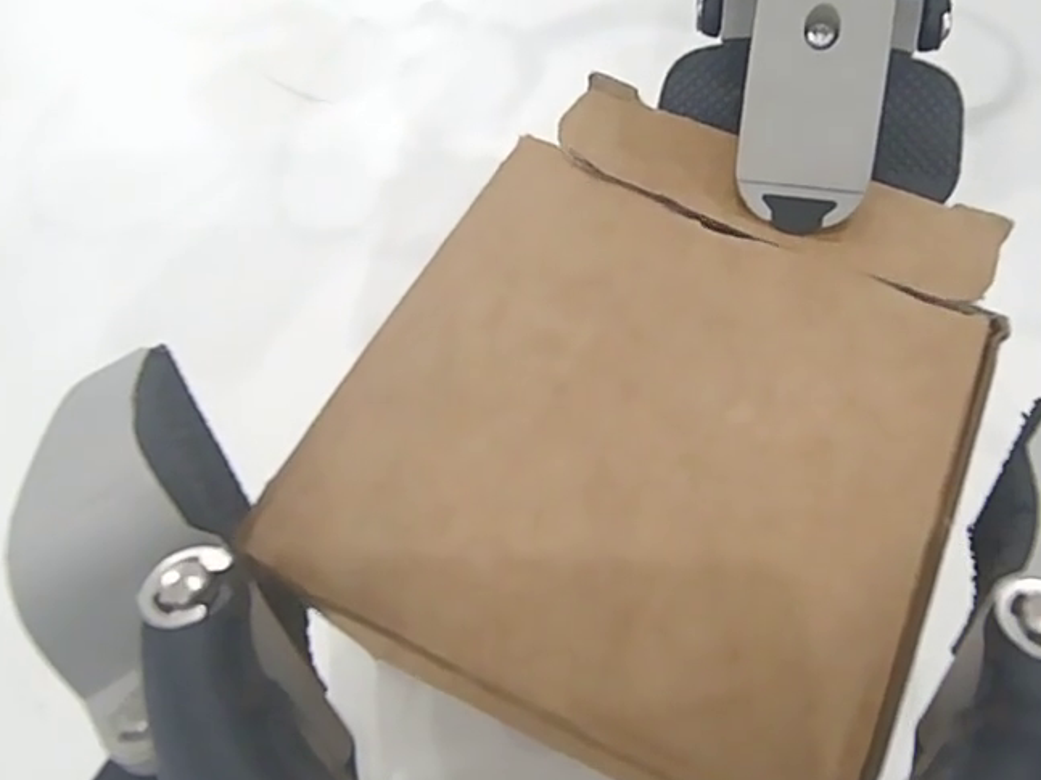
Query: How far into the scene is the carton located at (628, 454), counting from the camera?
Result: It's about 11.0 centimeters away.
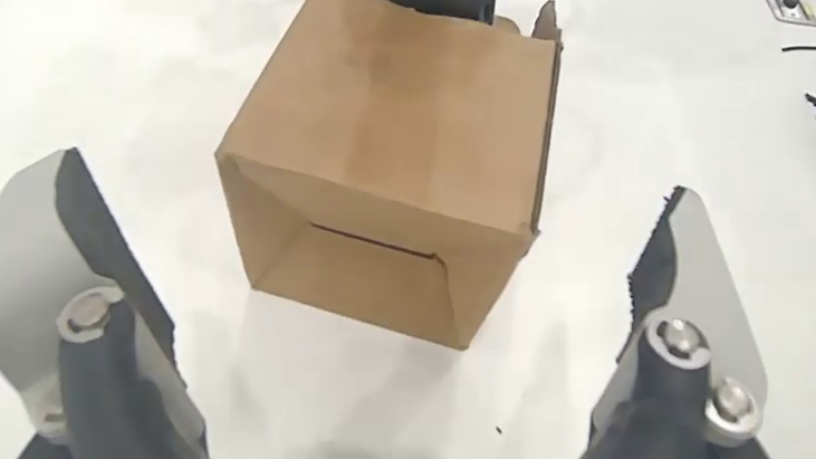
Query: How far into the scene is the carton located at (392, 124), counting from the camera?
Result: It's about 14.4 centimeters away.
